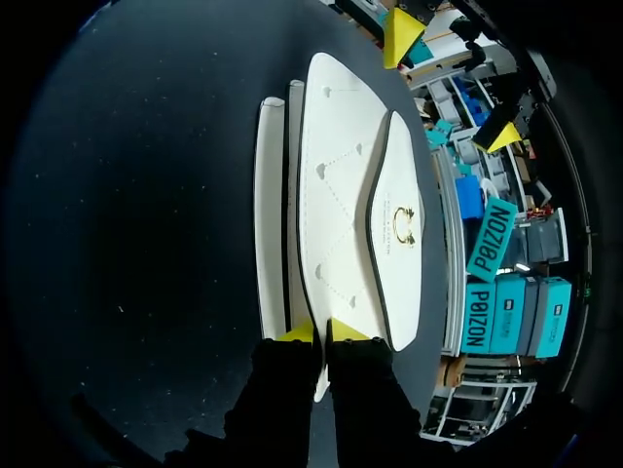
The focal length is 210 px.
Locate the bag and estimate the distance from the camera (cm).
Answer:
(340, 195), 10.9 cm

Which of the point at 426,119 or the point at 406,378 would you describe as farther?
the point at 426,119

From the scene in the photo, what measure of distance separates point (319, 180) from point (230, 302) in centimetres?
8.1

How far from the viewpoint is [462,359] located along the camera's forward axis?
2.325 ft

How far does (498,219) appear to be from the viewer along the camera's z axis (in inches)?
24.23

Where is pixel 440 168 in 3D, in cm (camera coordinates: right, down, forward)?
(55.2, -34.8, 80.8)

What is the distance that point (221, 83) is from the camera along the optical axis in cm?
10.2

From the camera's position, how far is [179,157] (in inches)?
3.43

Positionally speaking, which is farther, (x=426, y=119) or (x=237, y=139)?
(x=426, y=119)

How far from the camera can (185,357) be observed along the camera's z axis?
3.09 inches

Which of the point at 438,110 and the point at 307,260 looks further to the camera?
the point at 438,110

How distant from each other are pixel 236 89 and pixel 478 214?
0.94 metres

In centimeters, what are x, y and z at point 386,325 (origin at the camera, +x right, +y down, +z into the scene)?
(4.7, 6.0, 13.7)

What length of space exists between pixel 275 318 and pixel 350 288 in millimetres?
48

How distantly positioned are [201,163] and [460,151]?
292.9cm

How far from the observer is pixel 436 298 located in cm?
35.7

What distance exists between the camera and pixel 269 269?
0.12 m

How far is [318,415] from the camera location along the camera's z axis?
0.432 feet
